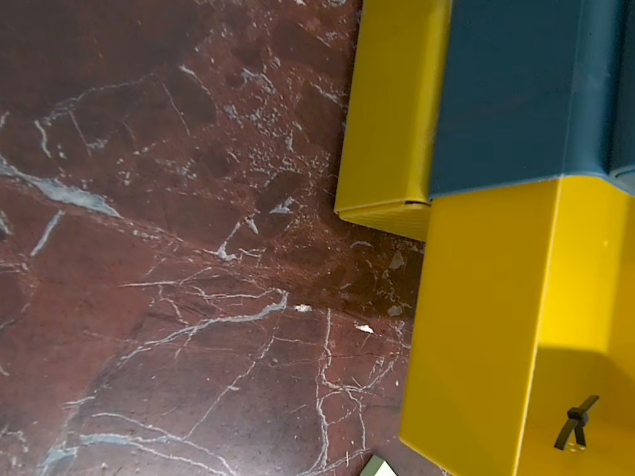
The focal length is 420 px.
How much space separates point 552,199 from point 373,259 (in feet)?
0.47

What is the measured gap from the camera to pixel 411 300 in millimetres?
298

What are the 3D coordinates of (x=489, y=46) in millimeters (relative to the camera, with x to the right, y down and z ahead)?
(70, -73, 182)

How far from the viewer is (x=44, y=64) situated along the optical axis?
0.19 meters

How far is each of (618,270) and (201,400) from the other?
27.9 centimetres

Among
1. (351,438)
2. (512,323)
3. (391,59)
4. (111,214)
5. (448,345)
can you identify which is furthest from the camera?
(351,438)

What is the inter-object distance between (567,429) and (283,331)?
0.16 meters

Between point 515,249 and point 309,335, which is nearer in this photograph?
point 515,249

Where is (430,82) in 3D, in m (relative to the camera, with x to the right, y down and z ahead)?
(0.052, -0.067, 0.205)

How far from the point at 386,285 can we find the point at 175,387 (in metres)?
0.15

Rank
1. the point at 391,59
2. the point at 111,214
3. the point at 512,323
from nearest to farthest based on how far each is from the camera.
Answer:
the point at 512,323
the point at 111,214
the point at 391,59

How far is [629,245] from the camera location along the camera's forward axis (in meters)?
0.28

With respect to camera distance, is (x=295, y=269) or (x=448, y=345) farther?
(x=295, y=269)

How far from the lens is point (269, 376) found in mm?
237

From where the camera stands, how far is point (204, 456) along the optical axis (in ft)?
0.70

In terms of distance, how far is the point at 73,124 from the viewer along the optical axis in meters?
0.19

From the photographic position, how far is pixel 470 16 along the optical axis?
0.644 feet

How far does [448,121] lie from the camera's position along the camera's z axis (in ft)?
0.64

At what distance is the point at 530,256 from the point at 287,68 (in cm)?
16.8

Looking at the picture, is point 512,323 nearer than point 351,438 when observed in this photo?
Yes

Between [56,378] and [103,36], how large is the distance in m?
0.15

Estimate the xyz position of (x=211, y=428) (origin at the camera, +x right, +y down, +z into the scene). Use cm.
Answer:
(-5.7, 9.6, 21.8)

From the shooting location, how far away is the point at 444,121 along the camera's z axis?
0.643 ft
